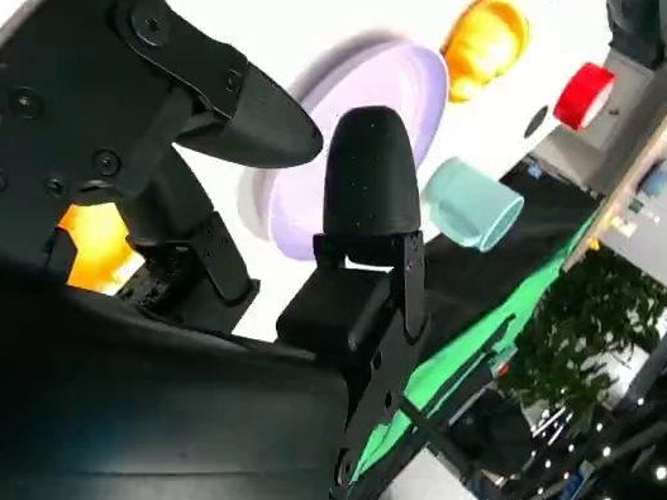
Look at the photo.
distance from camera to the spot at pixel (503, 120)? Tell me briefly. The depth is 61.8cm.
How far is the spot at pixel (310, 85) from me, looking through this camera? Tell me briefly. 31.8cm or so.
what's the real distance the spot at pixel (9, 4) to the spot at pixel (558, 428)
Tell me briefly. Around 456.0cm, point to point.
